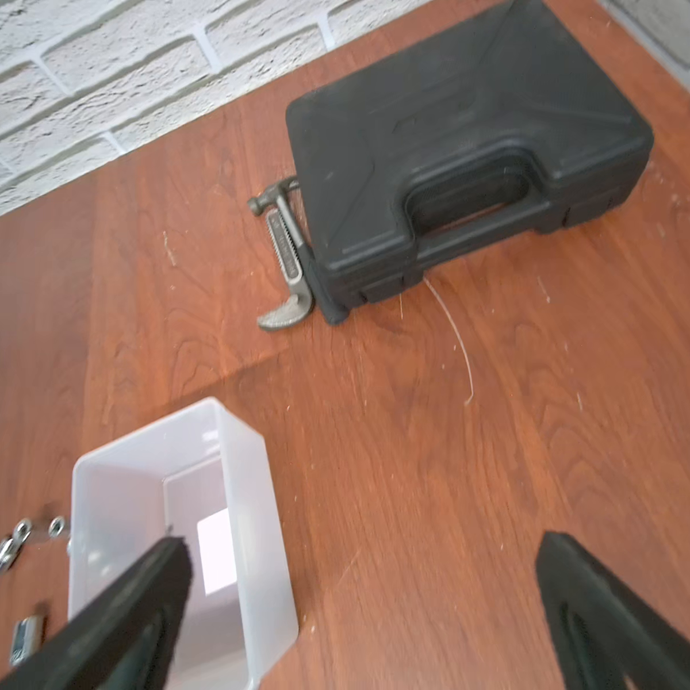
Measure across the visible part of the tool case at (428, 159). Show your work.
True size: about 23.5 cm
Edge pixels: (305, 210), (613, 84)
Size in the image = sqrt((613 - 305)^2 + (210 - 84)^2) = 333 px
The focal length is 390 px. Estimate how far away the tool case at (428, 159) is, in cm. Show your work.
Distance from the camera = focal length * true size / size in the image = 390 * 23.5 / 333 = 27.5 cm
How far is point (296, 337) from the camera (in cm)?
33.1
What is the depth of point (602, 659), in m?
0.08
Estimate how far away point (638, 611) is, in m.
0.07
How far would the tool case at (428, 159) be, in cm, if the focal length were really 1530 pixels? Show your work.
Distance from the camera = focal length * true size / size in the image = 1530 * 23.5 / 333 = 108.0 cm
